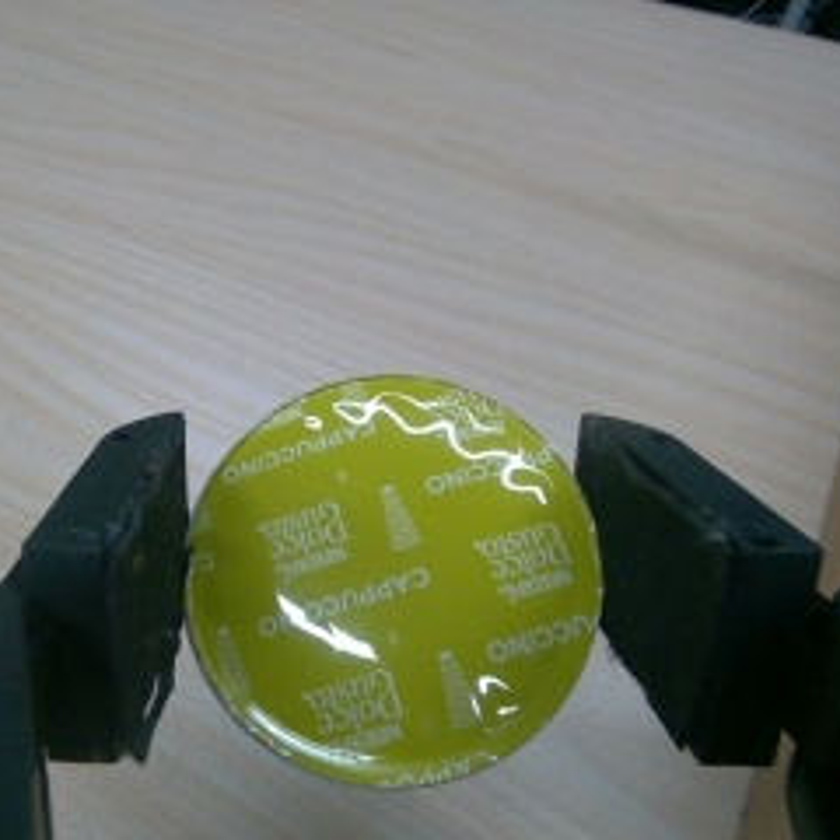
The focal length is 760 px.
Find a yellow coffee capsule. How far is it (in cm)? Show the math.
Position in the image: (393, 586)
Edges: (190, 581), (600, 581)
Span in the image = 600 − 190 = 410 px
Real span ≈ 4.4 cm
Depth = focal length × real span ÷ span in the image = 760 × 4.4 ÷ 410 = 8.2 cm
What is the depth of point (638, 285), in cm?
24.7
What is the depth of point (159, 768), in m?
0.155
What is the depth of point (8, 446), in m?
0.206
